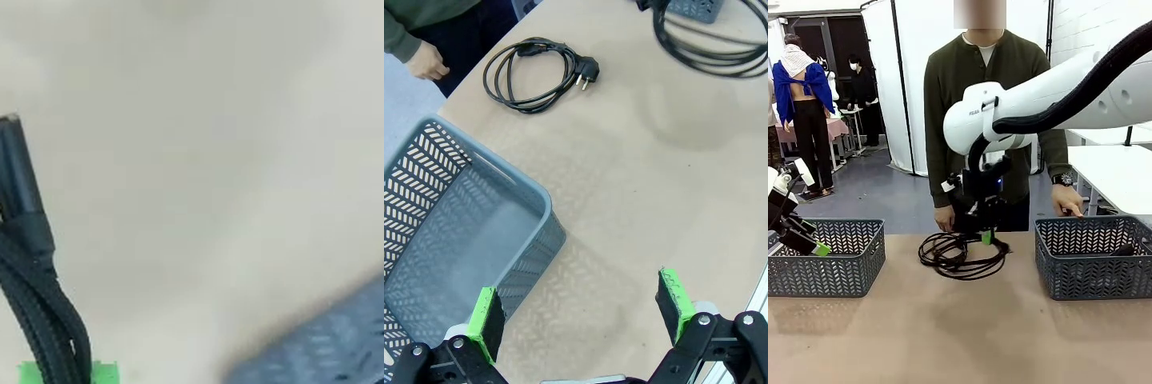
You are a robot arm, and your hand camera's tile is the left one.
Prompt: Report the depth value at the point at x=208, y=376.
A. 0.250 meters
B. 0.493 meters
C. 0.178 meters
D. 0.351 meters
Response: D.

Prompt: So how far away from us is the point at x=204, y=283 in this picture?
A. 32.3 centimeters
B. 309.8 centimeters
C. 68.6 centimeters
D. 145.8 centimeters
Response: A.

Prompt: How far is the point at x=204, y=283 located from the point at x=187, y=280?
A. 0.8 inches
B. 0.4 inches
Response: B.

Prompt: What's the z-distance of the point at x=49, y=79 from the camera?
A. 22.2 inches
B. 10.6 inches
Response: B.

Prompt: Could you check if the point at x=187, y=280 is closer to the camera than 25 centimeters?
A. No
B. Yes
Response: A.

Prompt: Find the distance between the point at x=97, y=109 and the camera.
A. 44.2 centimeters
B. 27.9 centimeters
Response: B.

